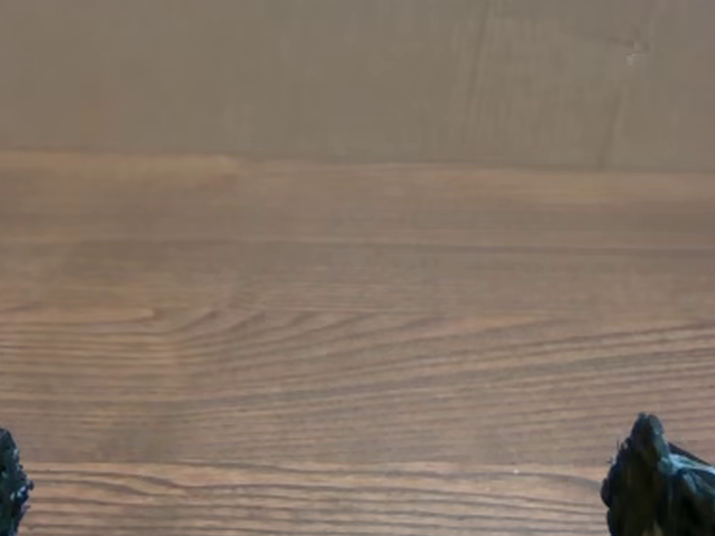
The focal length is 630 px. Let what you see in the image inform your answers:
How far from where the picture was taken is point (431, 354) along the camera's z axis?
0.38 metres

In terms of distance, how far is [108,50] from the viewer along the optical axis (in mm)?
557

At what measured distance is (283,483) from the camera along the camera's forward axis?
11.52 inches

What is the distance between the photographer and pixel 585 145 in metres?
0.63

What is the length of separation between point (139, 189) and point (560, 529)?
0.42 meters

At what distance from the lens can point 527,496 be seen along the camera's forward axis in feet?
0.97

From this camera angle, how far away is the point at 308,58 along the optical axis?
0.57 meters

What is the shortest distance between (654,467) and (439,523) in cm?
21.0

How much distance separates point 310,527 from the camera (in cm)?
27.5

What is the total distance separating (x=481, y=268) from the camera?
46.2cm

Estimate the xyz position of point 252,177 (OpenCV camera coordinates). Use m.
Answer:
(-0.097, -0.083, 0.567)

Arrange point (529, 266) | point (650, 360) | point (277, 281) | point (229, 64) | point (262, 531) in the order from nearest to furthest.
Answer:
1. point (262, 531)
2. point (650, 360)
3. point (277, 281)
4. point (529, 266)
5. point (229, 64)

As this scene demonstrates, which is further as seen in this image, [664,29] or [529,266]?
[664,29]

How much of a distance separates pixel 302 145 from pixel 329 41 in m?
0.10

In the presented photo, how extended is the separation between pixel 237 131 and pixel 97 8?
0.17m

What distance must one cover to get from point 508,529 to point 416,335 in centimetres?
13.5

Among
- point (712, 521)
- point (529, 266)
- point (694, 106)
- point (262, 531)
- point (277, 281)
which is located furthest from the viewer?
point (694, 106)

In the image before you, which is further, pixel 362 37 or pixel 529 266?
pixel 362 37

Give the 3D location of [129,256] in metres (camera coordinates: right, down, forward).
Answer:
(-0.165, -0.008, 0.445)

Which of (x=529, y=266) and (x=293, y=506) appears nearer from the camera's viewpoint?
(x=293, y=506)

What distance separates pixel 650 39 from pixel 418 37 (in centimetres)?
21.7

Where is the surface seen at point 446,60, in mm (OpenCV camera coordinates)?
(83, -194, 580)

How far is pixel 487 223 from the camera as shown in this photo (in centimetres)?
52.1
